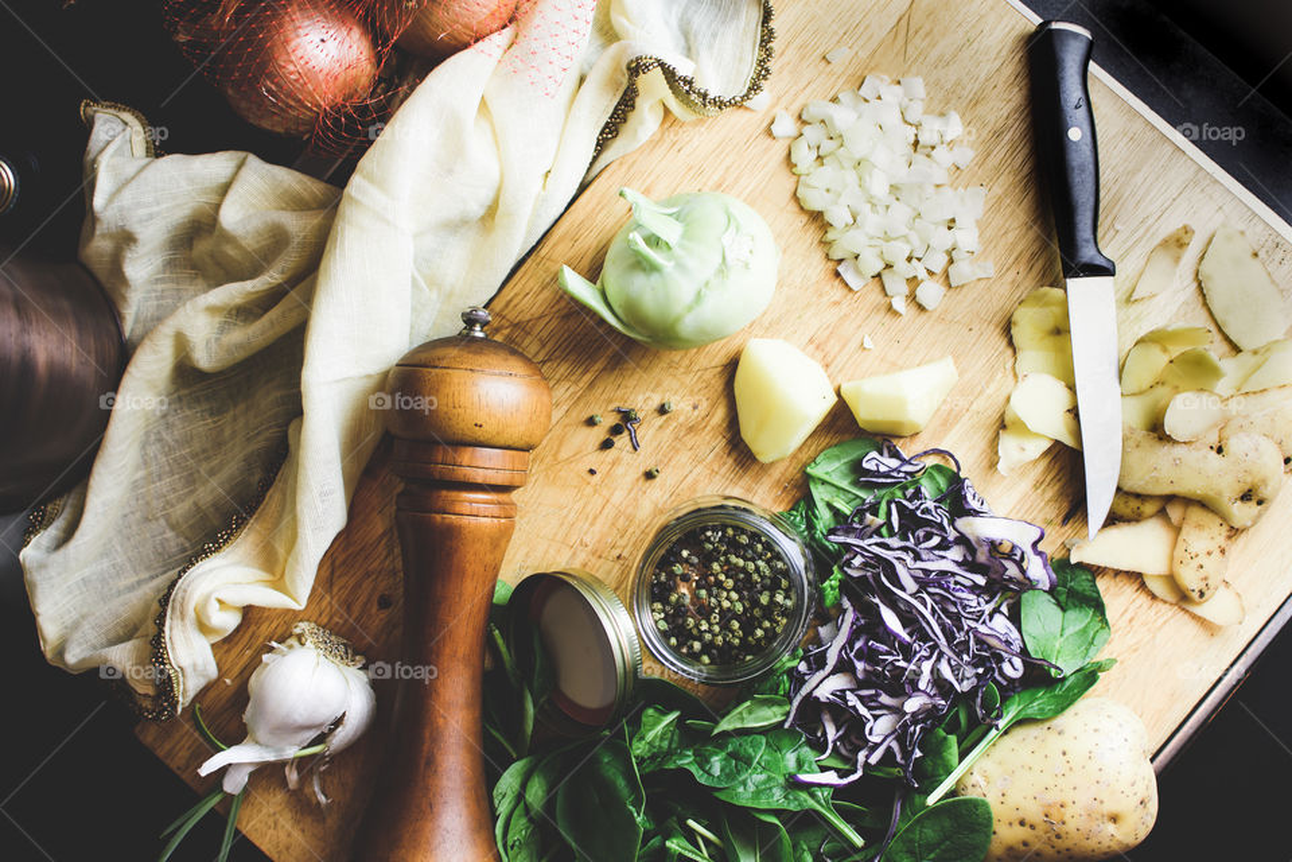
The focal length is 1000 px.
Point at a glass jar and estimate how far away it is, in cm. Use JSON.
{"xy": [775, 551], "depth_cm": 40.7}
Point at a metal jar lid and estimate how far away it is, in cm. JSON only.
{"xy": [576, 647], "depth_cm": 39.5}
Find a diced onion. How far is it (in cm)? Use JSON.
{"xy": [887, 185], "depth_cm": 42.3}
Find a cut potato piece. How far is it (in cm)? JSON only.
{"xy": [779, 398], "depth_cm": 41.0}
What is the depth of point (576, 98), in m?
0.416
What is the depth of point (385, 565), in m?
0.431
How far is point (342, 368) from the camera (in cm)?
40.4
